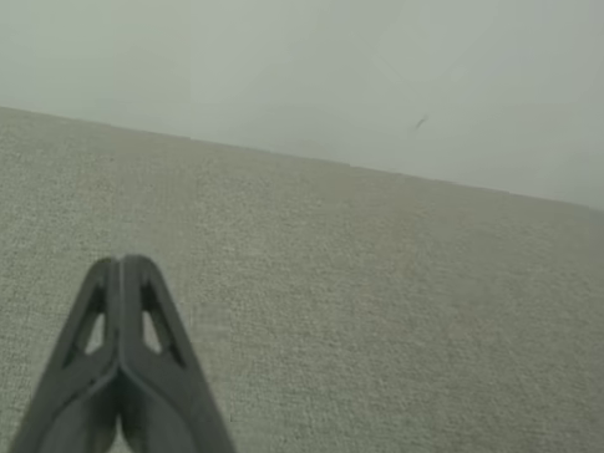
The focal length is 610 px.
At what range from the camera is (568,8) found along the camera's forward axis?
64.6cm

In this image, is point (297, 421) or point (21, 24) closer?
point (297, 421)

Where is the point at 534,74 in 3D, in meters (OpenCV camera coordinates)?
(0.215, -0.147, 0.670)

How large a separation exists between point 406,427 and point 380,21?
44.9 cm

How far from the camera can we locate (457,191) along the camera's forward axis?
19.74 inches

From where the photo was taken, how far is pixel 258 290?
28.5 cm

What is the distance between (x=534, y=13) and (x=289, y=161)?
12.69 inches

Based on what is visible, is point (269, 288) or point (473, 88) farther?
point (473, 88)

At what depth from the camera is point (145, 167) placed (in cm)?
36.8

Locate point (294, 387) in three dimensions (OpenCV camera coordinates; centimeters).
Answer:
(-0.4, 6.1, 24.1)

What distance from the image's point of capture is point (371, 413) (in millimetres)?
244

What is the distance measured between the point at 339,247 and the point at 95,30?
0.347 meters

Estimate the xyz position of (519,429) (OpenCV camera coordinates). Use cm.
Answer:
(8.0, 7.8, 26.6)

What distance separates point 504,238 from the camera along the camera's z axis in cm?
42.5

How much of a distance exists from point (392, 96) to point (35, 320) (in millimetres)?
489

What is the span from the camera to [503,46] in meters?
0.648

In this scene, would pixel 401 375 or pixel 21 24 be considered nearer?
pixel 401 375

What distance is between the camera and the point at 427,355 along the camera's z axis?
284 mm

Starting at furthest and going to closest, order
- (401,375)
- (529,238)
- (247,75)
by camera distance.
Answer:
(247,75)
(529,238)
(401,375)

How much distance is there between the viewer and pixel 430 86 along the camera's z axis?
64.9 centimetres

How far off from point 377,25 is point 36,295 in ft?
1.526

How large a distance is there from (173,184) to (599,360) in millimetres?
223

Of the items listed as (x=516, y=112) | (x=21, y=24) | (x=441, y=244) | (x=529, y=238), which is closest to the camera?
(x=441, y=244)
